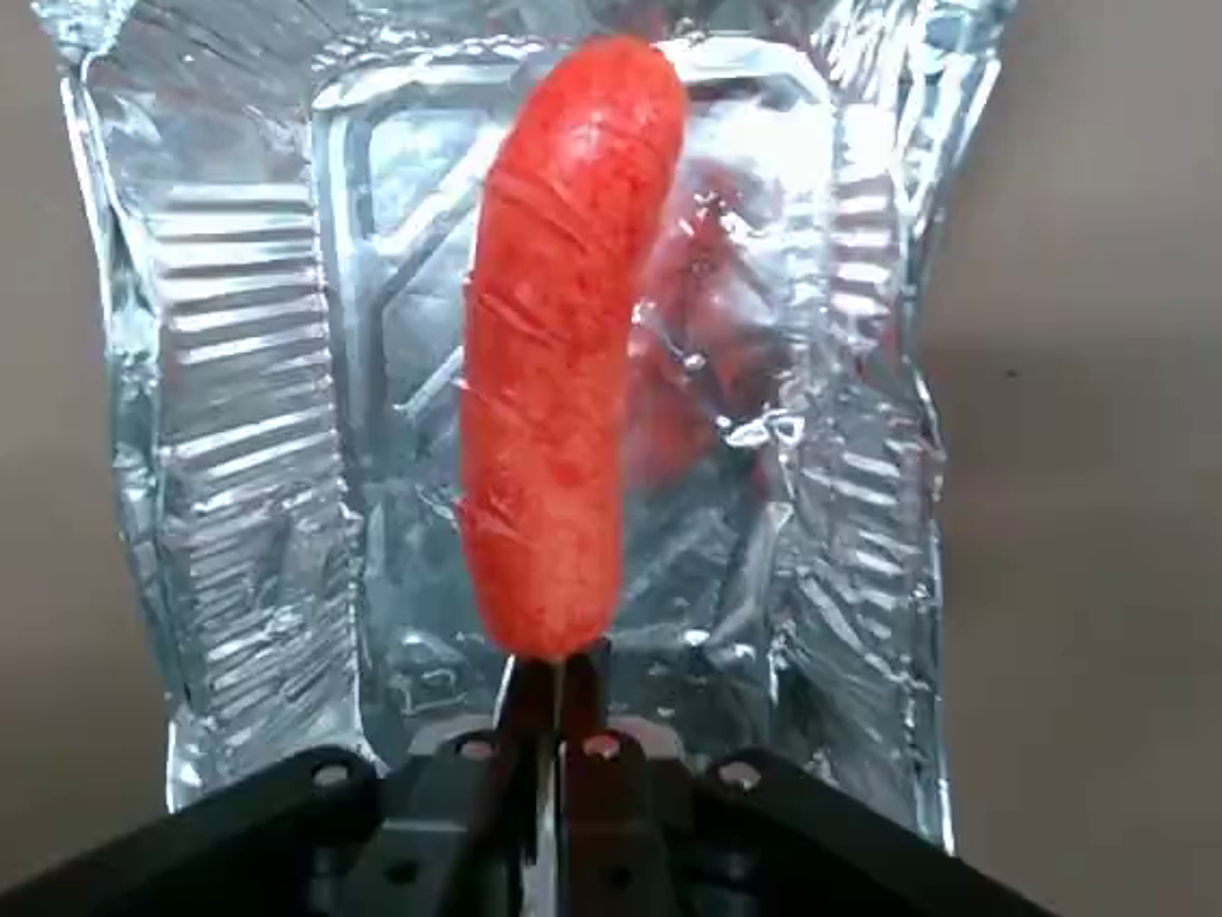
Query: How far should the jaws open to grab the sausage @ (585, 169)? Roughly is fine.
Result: I'd estimate 2 cm.
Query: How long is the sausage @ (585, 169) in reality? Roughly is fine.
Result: My estimate is 9 cm.
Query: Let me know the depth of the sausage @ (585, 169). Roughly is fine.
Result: It's about 11 cm away.
